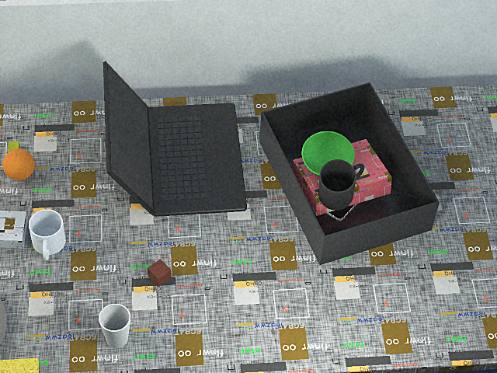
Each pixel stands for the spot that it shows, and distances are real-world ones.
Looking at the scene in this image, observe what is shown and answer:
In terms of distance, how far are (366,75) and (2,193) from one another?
1028mm

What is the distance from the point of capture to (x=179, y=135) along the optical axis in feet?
9.778

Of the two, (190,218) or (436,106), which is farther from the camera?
(436,106)

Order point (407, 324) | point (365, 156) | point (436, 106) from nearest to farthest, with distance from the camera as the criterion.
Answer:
1. point (407, 324)
2. point (365, 156)
3. point (436, 106)

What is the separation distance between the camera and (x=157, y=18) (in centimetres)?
291.6

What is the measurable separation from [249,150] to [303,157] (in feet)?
0.651

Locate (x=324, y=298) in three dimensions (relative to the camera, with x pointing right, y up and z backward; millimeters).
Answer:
(179, -265, -2725)

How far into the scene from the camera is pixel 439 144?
300.9 cm

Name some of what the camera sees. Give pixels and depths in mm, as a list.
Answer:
- mug (46, 232): 2800 mm
- cup (115, 324): 2638 mm

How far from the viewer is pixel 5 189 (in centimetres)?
287.6

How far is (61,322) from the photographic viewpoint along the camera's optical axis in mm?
2662

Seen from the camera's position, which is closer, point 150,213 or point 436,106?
point 150,213

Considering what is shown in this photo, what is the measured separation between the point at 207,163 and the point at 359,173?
406 millimetres

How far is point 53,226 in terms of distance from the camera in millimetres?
2806

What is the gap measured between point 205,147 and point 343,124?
0.372m

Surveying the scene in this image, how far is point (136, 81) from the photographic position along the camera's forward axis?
3106 mm

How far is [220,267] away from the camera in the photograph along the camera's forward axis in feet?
9.070

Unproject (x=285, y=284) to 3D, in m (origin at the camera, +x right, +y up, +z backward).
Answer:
(0.088, -0.231, -2.745)
